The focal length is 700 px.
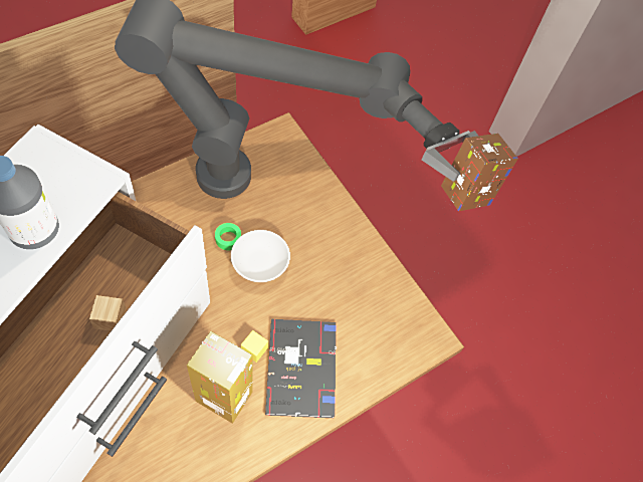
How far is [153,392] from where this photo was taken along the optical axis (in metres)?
1.10

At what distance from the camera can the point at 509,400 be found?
1957 mm

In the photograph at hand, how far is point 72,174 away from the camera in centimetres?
103.1

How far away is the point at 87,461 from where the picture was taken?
1070 millimetres

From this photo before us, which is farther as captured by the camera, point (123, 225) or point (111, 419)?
point (123, 225)

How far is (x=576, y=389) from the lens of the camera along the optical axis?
1990 mm

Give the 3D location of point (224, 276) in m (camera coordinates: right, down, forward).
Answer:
(-0.180, 0.066, 1.294)

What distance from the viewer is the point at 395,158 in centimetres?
233.2

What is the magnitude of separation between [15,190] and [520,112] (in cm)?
173.6

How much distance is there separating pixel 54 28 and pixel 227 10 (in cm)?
37.6

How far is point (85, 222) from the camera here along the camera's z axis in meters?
0.99

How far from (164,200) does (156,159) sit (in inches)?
18.91

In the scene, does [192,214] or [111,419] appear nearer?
[111,419]

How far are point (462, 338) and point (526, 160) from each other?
28.25 inches

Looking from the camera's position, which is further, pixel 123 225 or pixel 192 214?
pixel 192 214

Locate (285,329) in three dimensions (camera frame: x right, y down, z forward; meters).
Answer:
(-0.063, 0.158, 1.240)

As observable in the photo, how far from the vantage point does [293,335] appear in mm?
1236

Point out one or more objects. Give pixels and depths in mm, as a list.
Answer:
- bottle (19, 204): 876 mm
- block (106, 312): 1035 mm
- book (301, 369): 1208 mm
